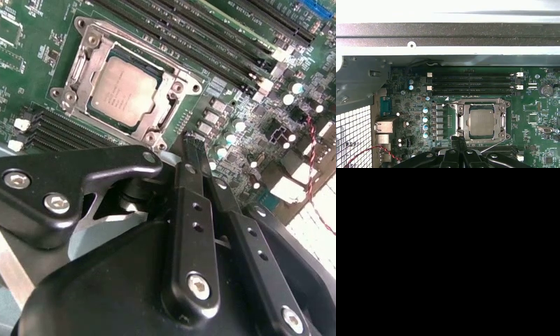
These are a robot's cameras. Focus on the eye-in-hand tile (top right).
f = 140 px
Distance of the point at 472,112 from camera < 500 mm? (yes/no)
yes
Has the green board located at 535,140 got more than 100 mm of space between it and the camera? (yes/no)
yes
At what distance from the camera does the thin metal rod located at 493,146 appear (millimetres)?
It's roughly 234 mm from the lens.
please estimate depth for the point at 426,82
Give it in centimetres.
It's roughly 22.5 cm from the lens.
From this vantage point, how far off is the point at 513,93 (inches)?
It's about 9.0 in away.
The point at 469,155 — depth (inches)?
3.8 in, roughly.
